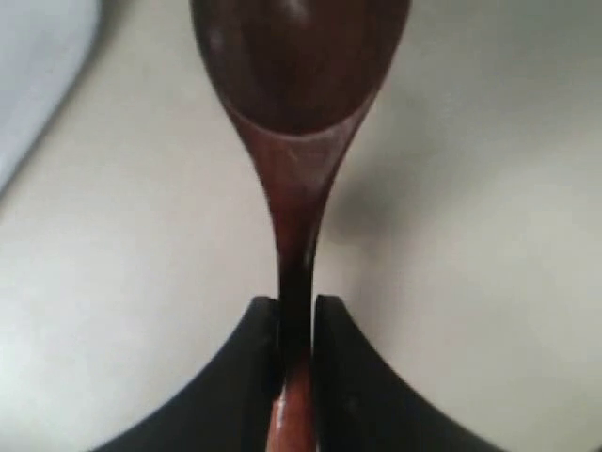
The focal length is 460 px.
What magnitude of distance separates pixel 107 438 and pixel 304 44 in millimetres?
164

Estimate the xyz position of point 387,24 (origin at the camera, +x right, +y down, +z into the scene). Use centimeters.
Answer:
(1.6, -3.3, 8.5)

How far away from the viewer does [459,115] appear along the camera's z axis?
0.430ft

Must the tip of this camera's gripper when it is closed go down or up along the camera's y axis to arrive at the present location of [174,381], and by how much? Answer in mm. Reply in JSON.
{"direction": "down", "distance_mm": 30}

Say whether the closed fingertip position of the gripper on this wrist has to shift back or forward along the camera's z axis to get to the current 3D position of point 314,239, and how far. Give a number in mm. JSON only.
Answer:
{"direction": "back", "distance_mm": 20}

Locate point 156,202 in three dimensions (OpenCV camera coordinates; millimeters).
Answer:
(-42, -1, 137)

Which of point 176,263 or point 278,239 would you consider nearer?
point 278,239

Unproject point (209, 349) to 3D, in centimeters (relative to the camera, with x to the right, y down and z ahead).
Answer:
(-3.1, 4.9, 16.1)

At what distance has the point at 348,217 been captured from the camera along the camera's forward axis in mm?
143

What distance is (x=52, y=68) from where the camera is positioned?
0.367ft

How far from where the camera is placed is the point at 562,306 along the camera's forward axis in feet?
0.530

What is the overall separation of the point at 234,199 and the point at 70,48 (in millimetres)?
57

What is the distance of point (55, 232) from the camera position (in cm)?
13.9

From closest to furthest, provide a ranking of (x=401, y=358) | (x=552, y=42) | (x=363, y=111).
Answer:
1. (x=363, y=111)
2. (x=552, y=42)
3. (x=401, y=358)

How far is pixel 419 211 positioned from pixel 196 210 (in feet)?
0.224

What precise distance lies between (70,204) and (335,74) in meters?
0.092

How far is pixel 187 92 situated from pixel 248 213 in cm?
3.9

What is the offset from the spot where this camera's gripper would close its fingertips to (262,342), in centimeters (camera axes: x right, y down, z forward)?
(-0.7, -0.5, -2.9)

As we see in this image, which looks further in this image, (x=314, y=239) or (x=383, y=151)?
(x=383, y=151)

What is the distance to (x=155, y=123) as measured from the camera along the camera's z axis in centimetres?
12.7

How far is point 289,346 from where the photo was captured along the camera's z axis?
105mm

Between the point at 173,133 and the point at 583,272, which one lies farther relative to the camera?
the point at 583,272

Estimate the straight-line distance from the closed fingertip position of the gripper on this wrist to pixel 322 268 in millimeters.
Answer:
33

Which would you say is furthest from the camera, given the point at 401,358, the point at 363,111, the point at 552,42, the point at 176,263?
the point at 401,358

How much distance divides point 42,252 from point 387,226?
4.16 inches

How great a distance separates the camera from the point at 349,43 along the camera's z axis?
8.5 cm

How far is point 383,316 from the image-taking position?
160 millimetres
